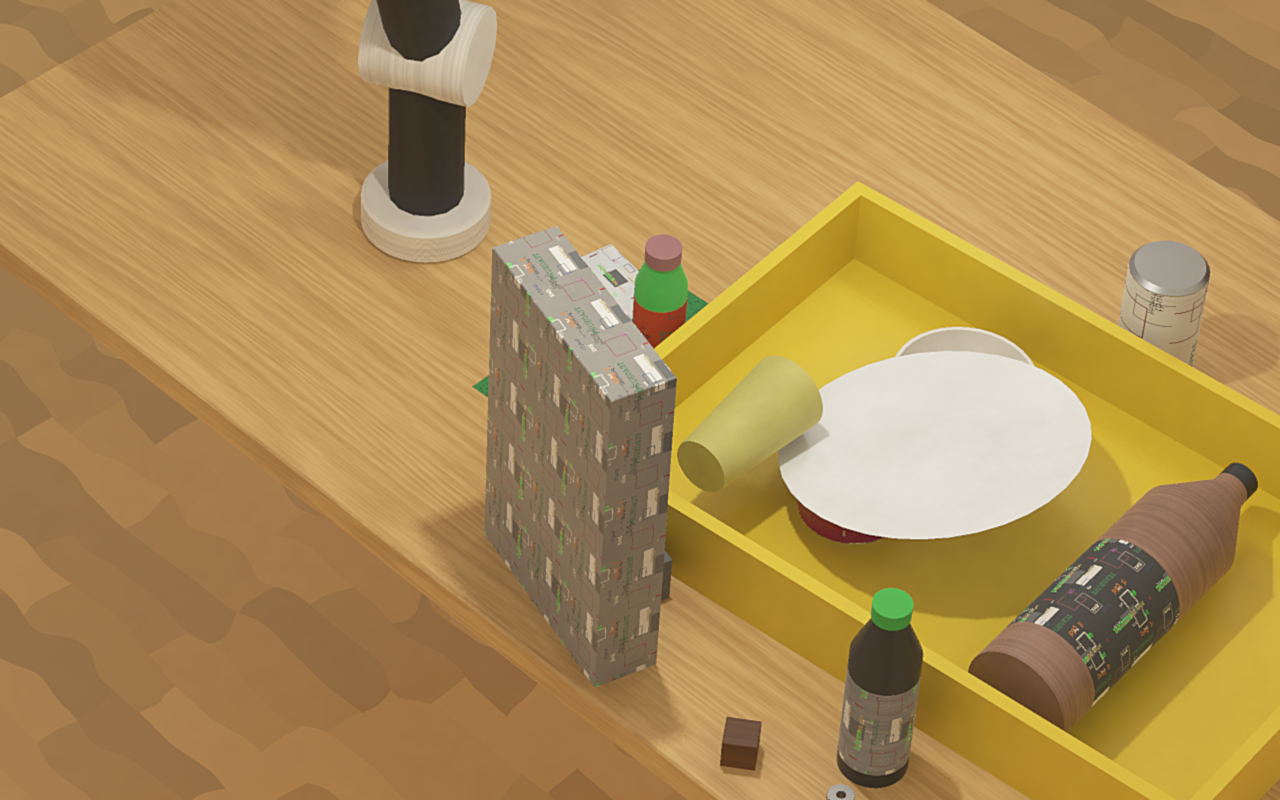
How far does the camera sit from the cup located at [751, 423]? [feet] 10.5 ft.
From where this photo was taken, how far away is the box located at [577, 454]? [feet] 9.9 ft.
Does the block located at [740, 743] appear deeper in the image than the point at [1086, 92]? No.
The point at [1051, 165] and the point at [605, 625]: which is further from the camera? The point at [1051, 165].
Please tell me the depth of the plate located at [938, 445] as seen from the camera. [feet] 10.7 ft.
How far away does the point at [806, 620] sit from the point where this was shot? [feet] 10.3 ft.
